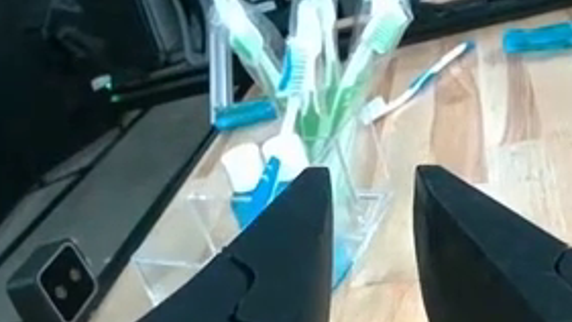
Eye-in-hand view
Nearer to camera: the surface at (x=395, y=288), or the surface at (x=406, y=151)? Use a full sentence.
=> Of the surface at (x=395, y=288) and the surface at (x=406, y=151), the one in front from the camera's view is the surface at (x=395, y=288).
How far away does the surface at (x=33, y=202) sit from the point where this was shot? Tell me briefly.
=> The scene depth at the surface at (x=33, y=202) is 3.107 metres.
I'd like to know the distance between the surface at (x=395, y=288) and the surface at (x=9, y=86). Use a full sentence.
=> The surface at (x=395, y=288) and the surface at (x=9, y=86) sit about 3.081 metres from each other.
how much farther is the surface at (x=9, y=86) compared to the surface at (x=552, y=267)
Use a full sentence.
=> The front-to-back separation from the surface at (x=552, y=267) back to the surface at (x=9, y=86) is 3.064 metres.
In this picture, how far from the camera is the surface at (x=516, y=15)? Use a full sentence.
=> The distance between the lens and the surface at (x=516, y=15) is 0.717 metres.
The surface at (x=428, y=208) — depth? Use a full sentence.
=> The distance between the lens and the surface at (x=428, y=208) is 0.097 metres.
